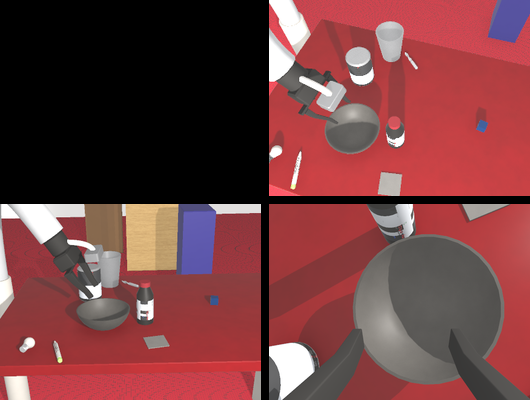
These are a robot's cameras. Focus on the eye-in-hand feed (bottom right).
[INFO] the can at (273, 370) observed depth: 16 centimetres.
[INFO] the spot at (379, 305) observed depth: 19 centimetres.
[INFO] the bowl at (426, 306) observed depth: 19 centimetres.
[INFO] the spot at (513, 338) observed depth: 17 centimetres.
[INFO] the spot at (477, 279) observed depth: 16 centimetres.
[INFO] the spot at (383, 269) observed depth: 18 centimetres.
